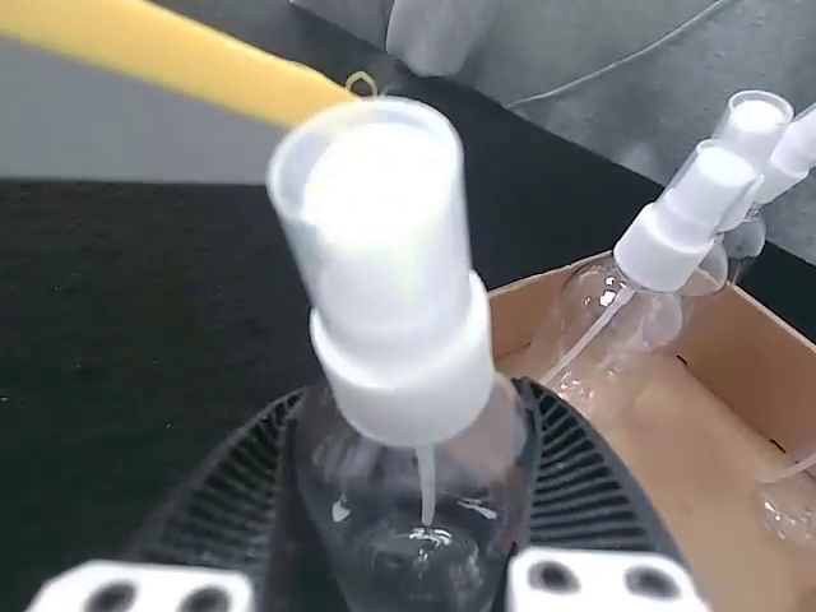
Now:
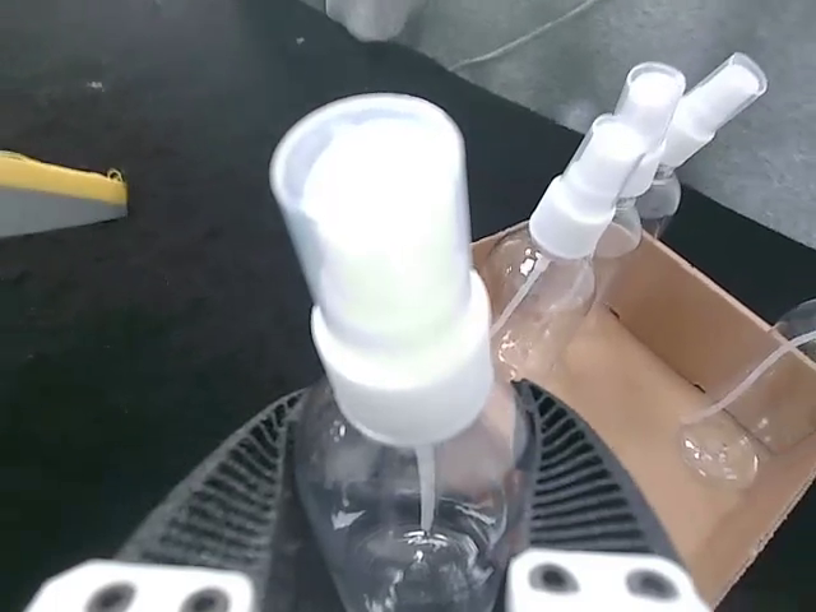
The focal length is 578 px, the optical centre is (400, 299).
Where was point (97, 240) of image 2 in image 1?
[153, 253]
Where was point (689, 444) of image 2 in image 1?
[768, 506]
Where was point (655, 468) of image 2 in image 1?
[731, 531]
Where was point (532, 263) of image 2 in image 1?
[612, 295]
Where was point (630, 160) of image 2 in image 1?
[737, 186]
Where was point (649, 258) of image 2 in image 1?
[728, 302]
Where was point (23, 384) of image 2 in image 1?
[68, 393]
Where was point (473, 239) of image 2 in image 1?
[531, 273]
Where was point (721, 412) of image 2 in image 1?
[801, 473]
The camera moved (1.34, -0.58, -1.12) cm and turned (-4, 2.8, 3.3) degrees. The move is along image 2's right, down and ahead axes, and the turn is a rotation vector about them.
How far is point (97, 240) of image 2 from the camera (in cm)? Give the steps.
Match in image 1: (153, 253)
Lens distortion: small
Corrected for the turn = (153, 253) rotated by (4, -2.8, -3.3) degrees = (113, 226)
Disparity in x = 113 - 97 = 16 px
Pixels from centre = 113 - 400 = -287 px
Depth = (focal length * move right - pixels from centre * move ahead) / disparity = (578 * 1.34 - (-287) * (-1.12)) / 16 = (774.52 - 321.44) / 16 = 453.08 / 16 = 28.3 cm
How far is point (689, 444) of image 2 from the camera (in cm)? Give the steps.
Match in image 1: (768, 506)
Lens distortion: small
Corrected for the turn = (768, 506) rotated by (4, -2.8, -3.3) degrees = (732, 437)
Disparity in x = 732 - 689 = 43 px
Pixels from centre = 732 - 400 = 332 px
Depth = (focal length * move right - pixels from centre * move ahead) / disparity = (578 * 1.34 - 332 * (-1.12)) / 43 = (774.52 - (-371.84)) / 43 = 1146.36 / 43 = 26.7 cm
